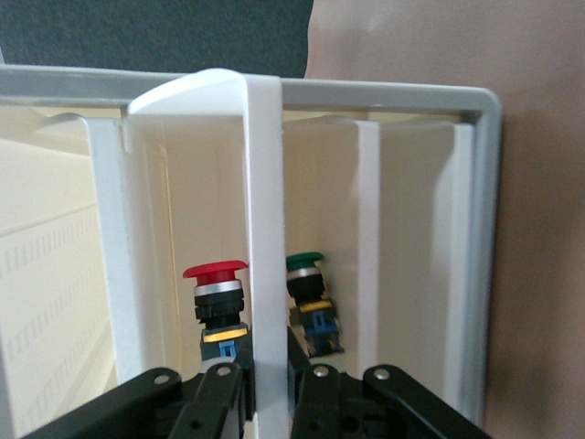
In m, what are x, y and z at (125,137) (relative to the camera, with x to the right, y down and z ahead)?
(-0.081, -0.041, 0.168)

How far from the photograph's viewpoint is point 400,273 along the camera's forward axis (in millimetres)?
286

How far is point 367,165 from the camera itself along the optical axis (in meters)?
0.196

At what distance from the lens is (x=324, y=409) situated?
0.302 ft

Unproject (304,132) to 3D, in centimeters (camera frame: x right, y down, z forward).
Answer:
(0.6, -6.1, 23.6)

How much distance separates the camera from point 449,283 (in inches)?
9.11

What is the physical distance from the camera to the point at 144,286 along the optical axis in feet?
0.606

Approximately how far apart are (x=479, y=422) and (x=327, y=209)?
0.597 feet

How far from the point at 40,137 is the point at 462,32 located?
281mm

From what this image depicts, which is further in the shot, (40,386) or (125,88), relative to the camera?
(40,386)

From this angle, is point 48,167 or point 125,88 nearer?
point 125,88

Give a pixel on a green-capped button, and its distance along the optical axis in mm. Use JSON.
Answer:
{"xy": [311, 306], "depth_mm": 256}

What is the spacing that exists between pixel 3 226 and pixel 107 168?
0.092 m

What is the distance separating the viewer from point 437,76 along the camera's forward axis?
0.273 metres

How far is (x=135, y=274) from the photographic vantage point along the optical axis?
174mm

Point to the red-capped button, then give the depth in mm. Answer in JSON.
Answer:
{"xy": [218, 303], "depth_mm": 182}

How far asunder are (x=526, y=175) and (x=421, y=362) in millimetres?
152

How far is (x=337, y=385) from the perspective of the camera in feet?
0.369

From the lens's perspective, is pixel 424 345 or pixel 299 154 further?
pixel 299 154
